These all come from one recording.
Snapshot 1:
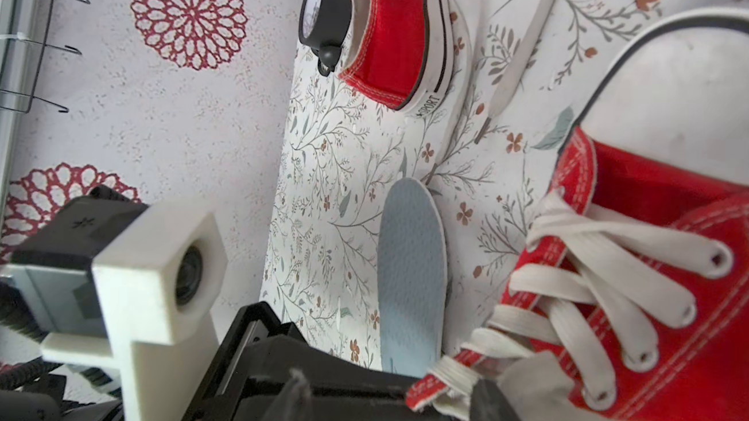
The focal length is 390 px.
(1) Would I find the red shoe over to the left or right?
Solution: right
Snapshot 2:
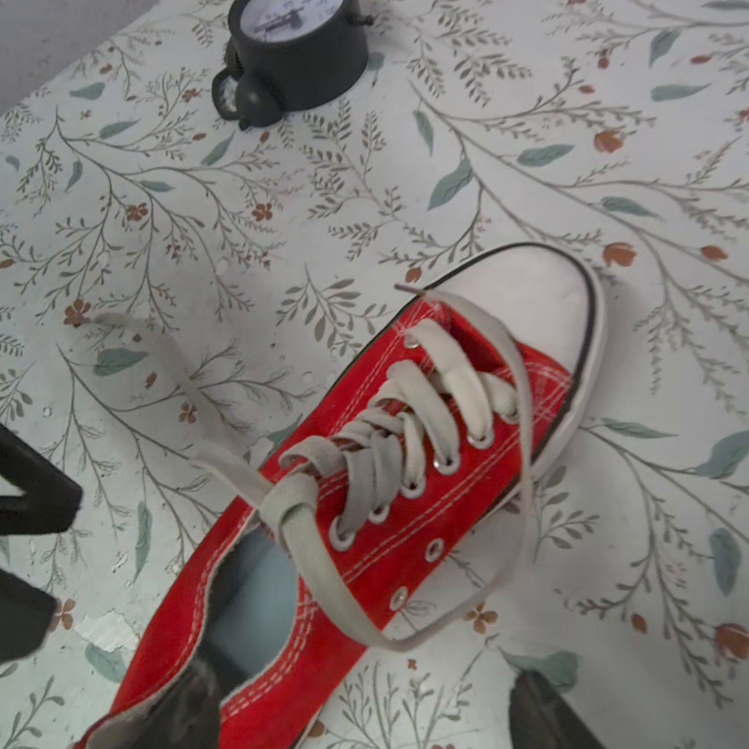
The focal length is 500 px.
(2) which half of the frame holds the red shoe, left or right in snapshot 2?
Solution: right
